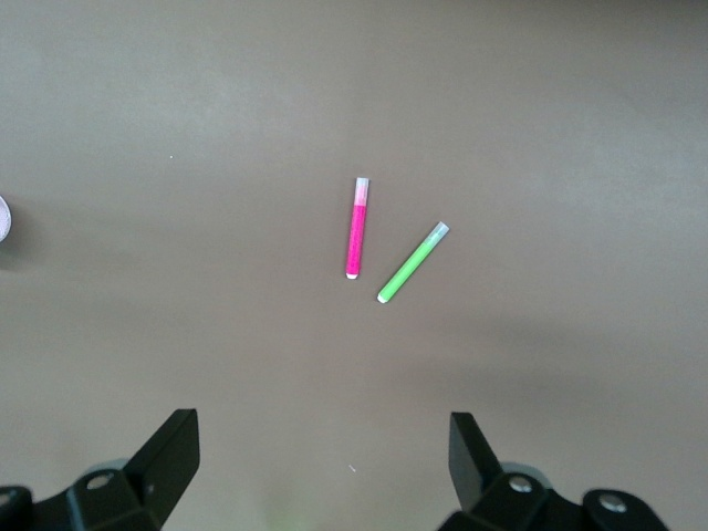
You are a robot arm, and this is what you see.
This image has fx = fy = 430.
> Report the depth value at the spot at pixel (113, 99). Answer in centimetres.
55.2
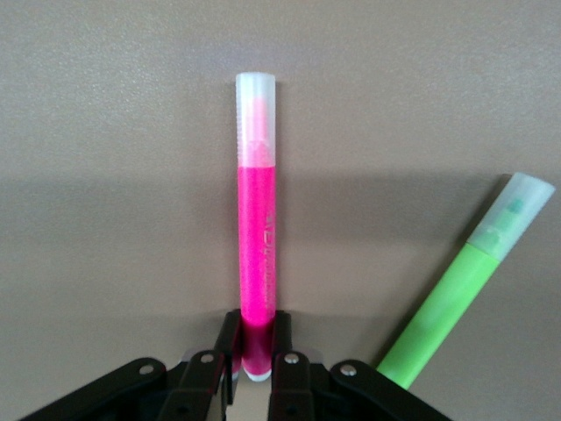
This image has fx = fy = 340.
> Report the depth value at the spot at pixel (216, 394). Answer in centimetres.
9.9
